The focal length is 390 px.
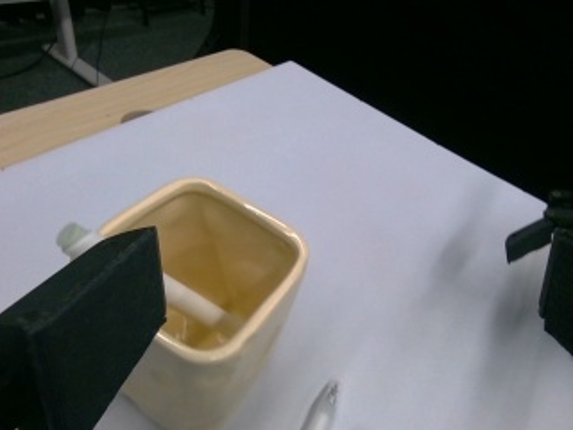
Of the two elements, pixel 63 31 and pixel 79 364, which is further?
pixel 63 31

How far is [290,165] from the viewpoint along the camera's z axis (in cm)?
41.1

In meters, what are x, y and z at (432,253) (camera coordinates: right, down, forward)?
(0.140, 0.037, 0.363)

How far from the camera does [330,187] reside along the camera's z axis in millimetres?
400

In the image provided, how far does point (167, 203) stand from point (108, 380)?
13.6cm

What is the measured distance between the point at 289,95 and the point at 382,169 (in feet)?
0.534

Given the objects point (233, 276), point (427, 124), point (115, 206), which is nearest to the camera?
point (233, 276)

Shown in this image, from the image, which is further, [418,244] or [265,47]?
[265,47]

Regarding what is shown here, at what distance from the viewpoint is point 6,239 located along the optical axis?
0.940ft

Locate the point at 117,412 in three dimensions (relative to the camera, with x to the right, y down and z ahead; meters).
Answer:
(-0.095, 0.111, 0.225)

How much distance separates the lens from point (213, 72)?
0.549 m

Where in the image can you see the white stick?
(192, 305)

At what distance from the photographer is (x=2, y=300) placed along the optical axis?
0.843 ft

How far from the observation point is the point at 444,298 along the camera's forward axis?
1.080 feet

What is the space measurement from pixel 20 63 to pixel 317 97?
1.586m

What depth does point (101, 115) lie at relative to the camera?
43.5cm

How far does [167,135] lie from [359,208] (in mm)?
206

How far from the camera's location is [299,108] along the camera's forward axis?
493 mm
